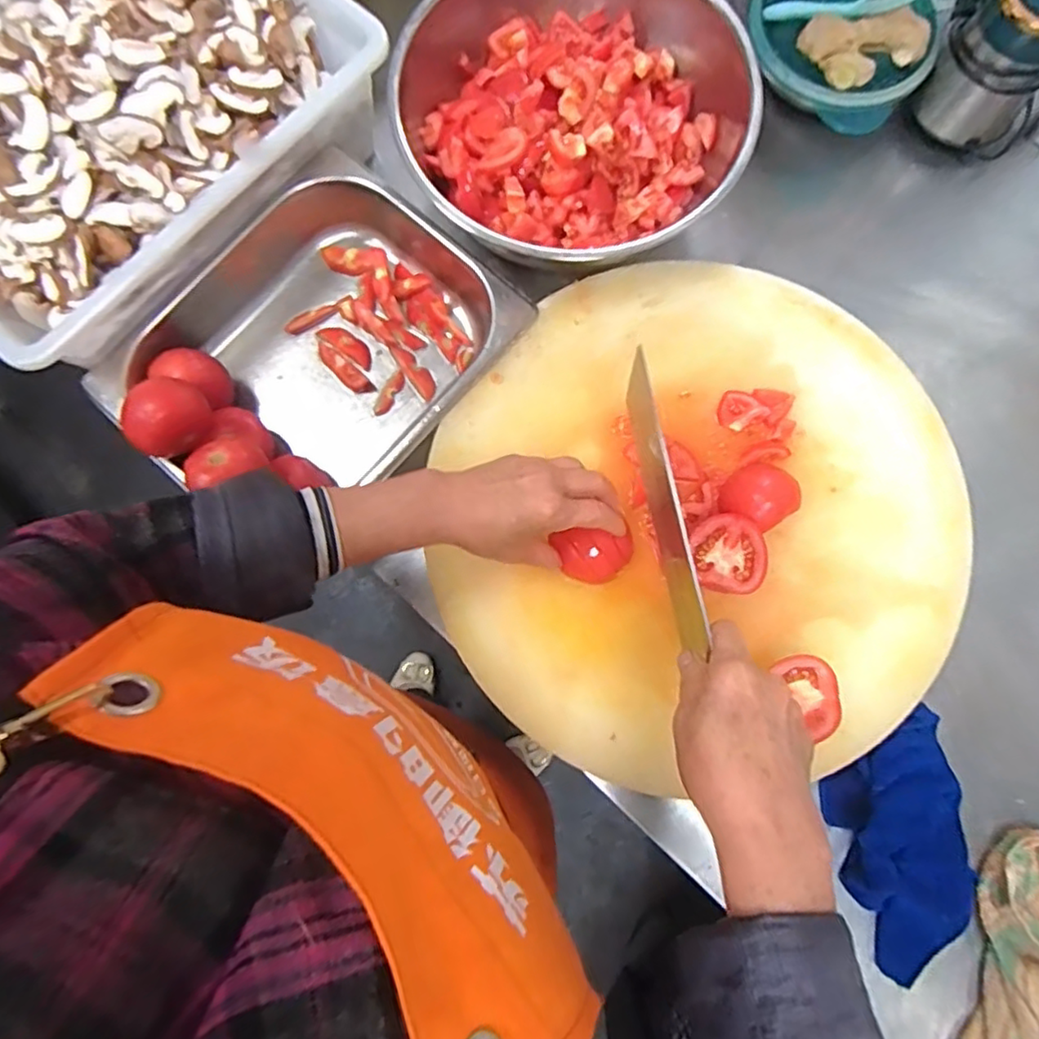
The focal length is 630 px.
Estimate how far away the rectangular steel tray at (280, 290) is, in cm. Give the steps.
Edge pixels: (344, 155), (108, 417)
True size ≈ 33.3 cm
Size in pixels = √((344 − 108)² + (417 − 155)²) = 353 px
Depth = focal length × true size / size in pixels = 630 × 33.3 / 353 = 59.4 cm
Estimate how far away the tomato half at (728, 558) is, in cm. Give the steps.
Edge pixels: (728, 513), (728, 594)
True size ≈ 6.5 cm
Size in pixels = 594 − 513 = 81 px
Depth = focal length × true size / size in pixels = 630 × 6.5 / 81 = 50.6 cm
